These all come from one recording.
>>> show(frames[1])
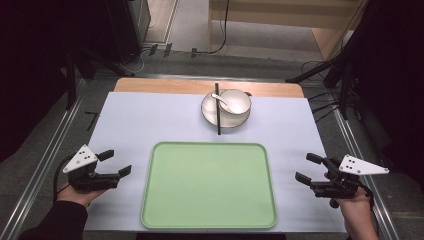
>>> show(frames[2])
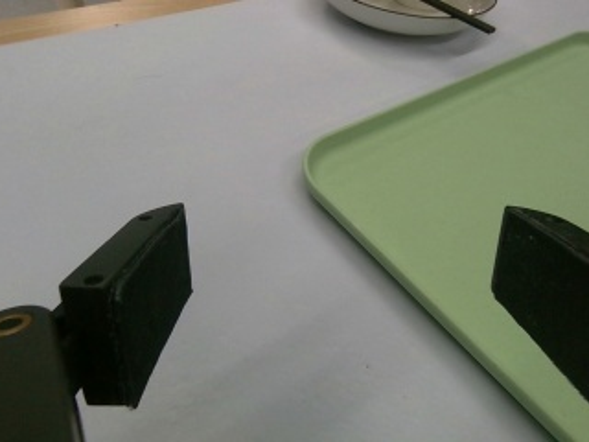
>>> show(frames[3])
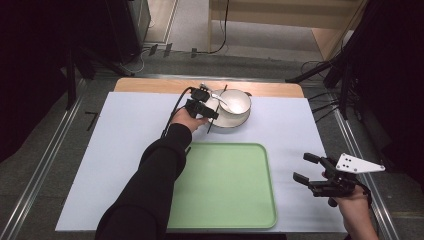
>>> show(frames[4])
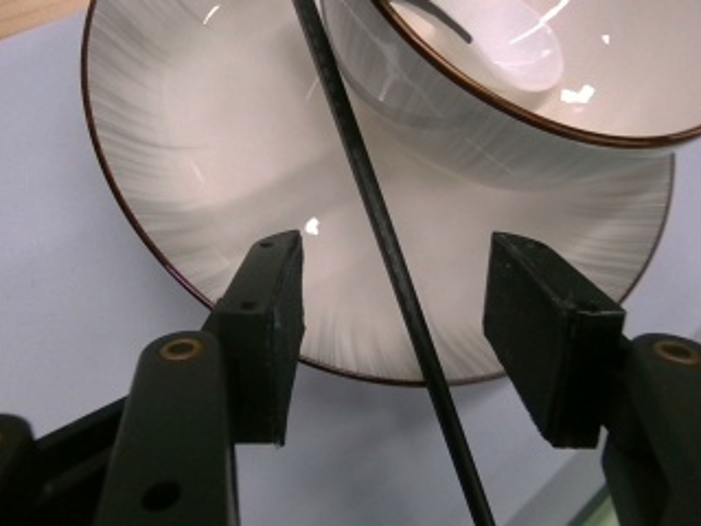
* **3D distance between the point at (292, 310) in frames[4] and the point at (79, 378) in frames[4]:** 8.0 cm
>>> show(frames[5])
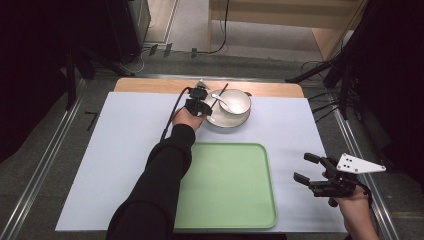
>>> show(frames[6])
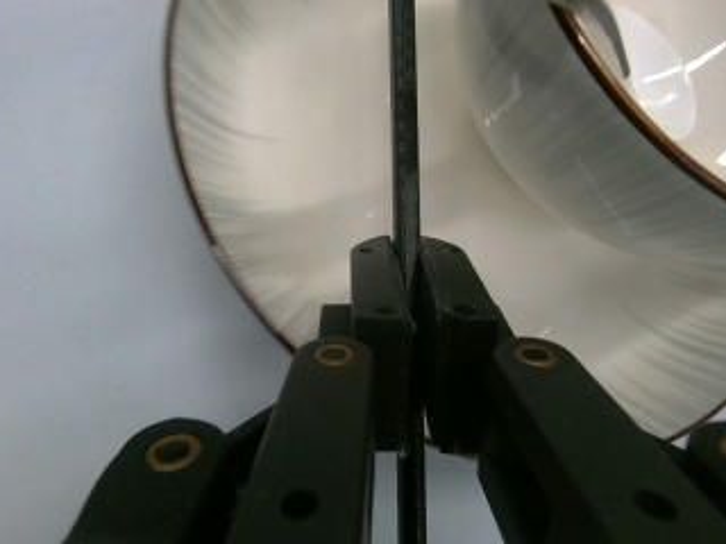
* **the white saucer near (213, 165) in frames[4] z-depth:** 14.5 cm
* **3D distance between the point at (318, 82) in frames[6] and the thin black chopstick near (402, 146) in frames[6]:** 5.3 cm
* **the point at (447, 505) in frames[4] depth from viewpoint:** 14.3 cm
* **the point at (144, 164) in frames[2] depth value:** 23.5 cm
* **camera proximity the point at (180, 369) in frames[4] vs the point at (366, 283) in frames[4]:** the point at (180, 369) in frames[4]
